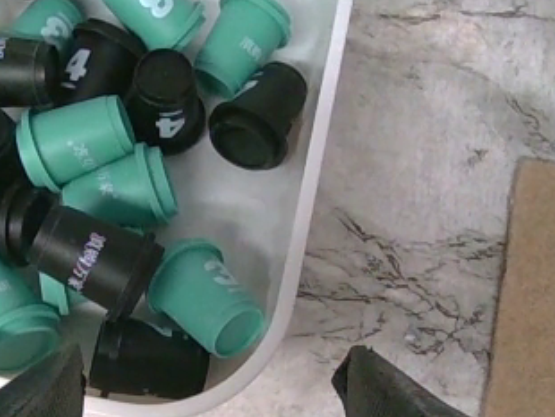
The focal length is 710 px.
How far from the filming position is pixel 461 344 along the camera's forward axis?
0.302 metres

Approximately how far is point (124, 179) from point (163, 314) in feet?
0.190

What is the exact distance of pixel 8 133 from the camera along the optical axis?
0.276m

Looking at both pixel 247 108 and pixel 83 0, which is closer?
pixel 247 108

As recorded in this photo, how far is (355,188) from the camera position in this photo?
0.327 metres

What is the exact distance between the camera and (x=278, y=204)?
319mm

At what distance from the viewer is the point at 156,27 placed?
31.2 centimetres

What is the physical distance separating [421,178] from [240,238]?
0.089 meters

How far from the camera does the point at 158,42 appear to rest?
1.031 ft

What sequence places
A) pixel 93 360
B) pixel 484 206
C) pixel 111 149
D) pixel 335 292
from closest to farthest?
pixel 93 360, pixel 111 149, pixel 335 292, pixel 484 206

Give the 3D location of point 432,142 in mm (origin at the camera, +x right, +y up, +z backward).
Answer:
(71, 30, -339)

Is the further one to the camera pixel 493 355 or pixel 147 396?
pixel 493 355

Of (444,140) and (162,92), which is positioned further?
(444,140)

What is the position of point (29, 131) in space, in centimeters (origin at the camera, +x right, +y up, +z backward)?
(-9.9, 3.1, -27.8)

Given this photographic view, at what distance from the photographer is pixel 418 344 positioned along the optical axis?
0.984 ft

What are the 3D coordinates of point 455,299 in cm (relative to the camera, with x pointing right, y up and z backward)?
(7.7, -4.0, -30.9)

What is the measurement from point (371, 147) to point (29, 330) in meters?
0.174

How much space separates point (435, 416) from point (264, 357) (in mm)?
128

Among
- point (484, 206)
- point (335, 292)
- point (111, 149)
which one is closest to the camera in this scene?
point (111, 149)

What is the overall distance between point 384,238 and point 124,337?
12.6 cm

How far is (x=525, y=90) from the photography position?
0.354 metres

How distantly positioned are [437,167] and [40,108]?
0.178m

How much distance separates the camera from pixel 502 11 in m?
0.371
